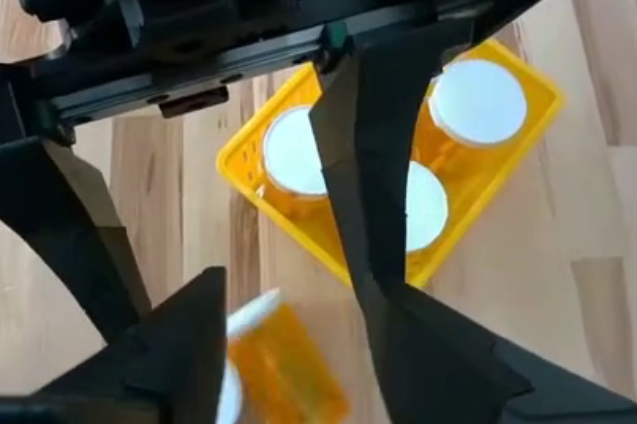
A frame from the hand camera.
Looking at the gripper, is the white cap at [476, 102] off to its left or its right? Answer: In the photo, the white cap at [476, 102] is found to the right of the gripper.
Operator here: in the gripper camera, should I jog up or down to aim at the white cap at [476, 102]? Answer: For the jaws to point directly at the white cap at [476, 102], the camera frame direction is up.
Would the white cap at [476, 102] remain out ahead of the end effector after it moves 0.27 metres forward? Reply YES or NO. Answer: NO
